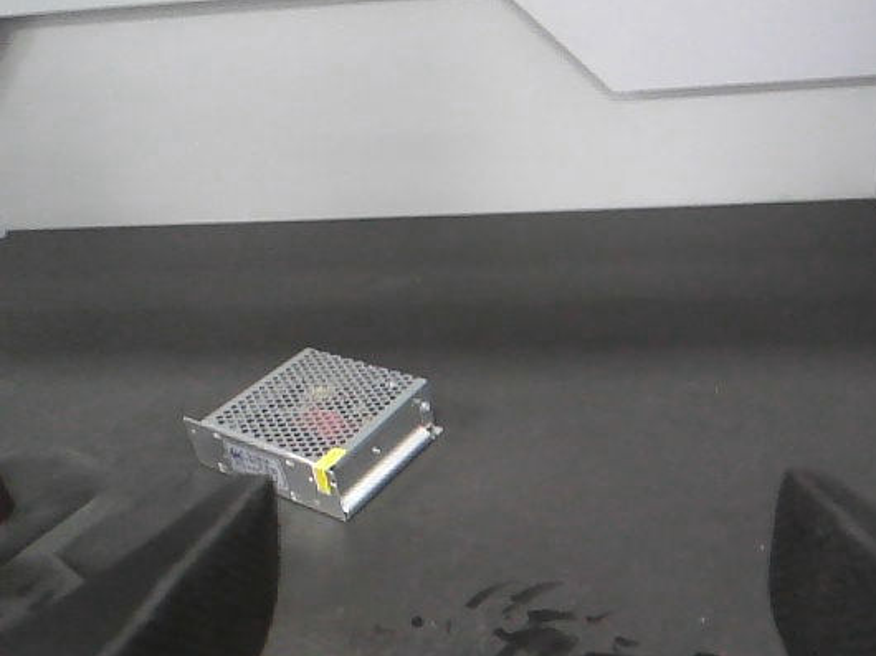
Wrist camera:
Relative to my fingers, the perforated power supply at (316,428) is on my left.
The remaining forward travel before the fingers are even with the perforated power supply at (316,428) is 35.0 centimeters.
